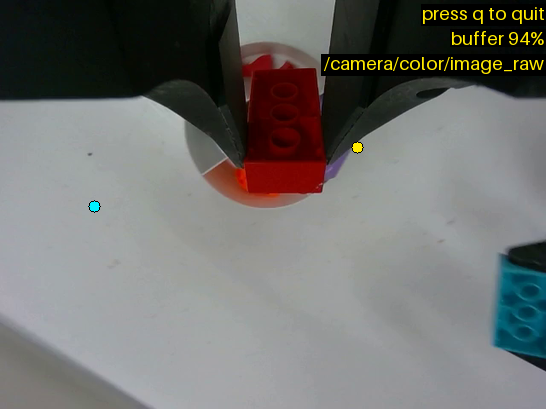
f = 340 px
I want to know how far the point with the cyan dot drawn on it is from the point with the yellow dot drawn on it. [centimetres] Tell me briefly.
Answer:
Close to 33.4 cm.
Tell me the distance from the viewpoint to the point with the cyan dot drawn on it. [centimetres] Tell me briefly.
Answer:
About 42.5 cm from the camera.
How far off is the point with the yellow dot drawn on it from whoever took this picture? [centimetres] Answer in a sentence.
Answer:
I'd estimate 39.5 cm.
